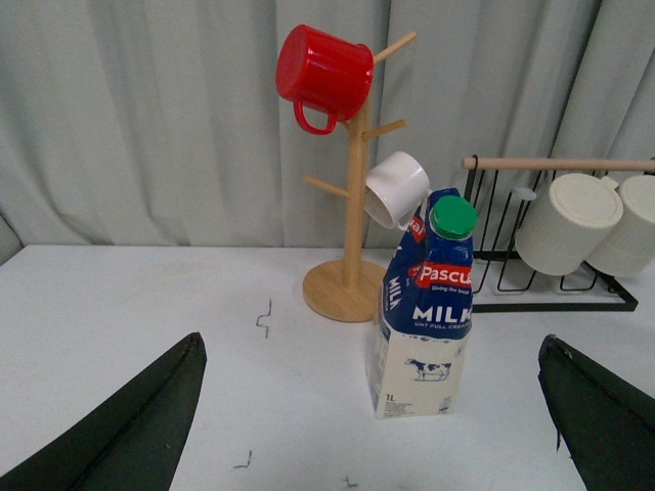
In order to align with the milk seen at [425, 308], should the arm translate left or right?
Right.
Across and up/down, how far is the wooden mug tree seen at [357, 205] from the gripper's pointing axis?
0.026 meters right and 0.118 meters down.
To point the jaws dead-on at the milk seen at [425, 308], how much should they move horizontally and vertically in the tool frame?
0.064 meters right and 0.120 meters down.
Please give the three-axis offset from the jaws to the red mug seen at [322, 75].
0.012 meters left, 0.025 meters up and 0.308 meters forward.
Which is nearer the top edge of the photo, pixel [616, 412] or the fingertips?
The fingertips.
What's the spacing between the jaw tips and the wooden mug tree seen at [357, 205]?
Roughly 0.373 meters.
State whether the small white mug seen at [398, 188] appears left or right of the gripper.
Right.
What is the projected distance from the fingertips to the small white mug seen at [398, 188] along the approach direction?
Roughly 0.364 meters.
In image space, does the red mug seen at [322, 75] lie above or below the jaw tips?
Above.
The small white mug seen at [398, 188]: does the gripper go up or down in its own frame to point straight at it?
Down.
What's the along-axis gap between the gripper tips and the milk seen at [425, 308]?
Roughly 0.165 meters.
